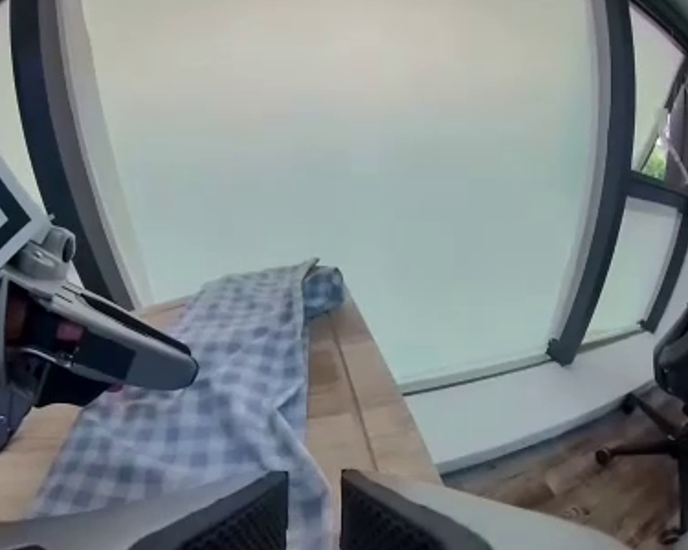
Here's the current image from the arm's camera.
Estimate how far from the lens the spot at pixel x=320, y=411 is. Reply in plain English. From the lens, the spot at pixel x=320, y=411 is about 0.174 meters away.
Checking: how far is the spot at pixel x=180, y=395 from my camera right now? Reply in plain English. The camera sees the spot at pixel x=180, y=395 at a depth of 0.182 meters.
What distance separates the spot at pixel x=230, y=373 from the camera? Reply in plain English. The depth of the spot at pixel x=230, y=373 is 0.209 meters.
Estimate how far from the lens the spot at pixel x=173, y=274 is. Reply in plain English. The distance between the lens and the spot at pixel x=173, y=274 is 0.728 meters.
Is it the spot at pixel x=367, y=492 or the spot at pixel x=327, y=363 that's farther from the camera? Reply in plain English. Of the spot at pixel x=367, y=492 and the spot at pixel x=327, y=363, the one sitting further away is the spot at pixel x=327, y=363.
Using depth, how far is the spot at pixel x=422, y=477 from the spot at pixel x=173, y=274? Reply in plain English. Measured point to point, the spot at pixel x=422, y=477 and the spot at pixel x=173, y=274 are 0.818 meters apart.
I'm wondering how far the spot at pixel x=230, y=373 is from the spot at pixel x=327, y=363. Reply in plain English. Taking depth into account, the spot at pixel x=327, y=363 and the spot at pixel x=230, y=373 are 0.083 meters apart.
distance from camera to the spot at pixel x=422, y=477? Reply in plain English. The image puts the spot at pixel x=422, y=477 at a depth of 0.126 meters.
